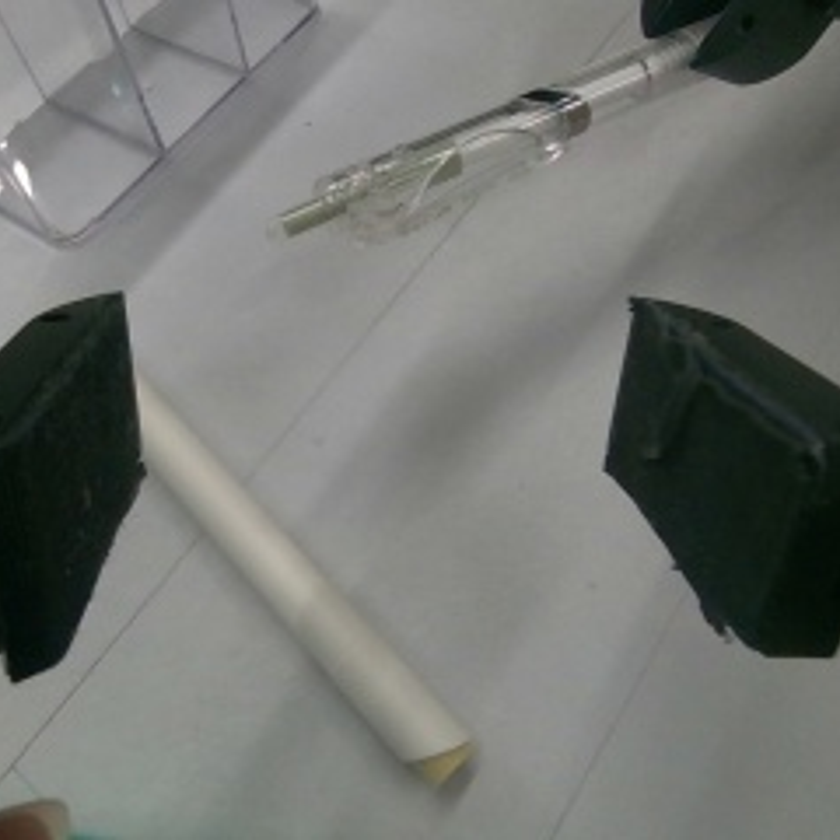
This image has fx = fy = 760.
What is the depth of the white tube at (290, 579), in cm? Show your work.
Actual span: about 1.2 cm
Edges: (268, 600), (312, 560)
Span in pixels = sqrt((312 - 268)^2 + (600 - 560)^2) = 59 px
Depth = focal length * actual span / span in pixels = 760 * 1.2 / 59 = 15.5 cm
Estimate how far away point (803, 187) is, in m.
0.196
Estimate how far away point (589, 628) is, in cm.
15.2
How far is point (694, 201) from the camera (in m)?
0.199
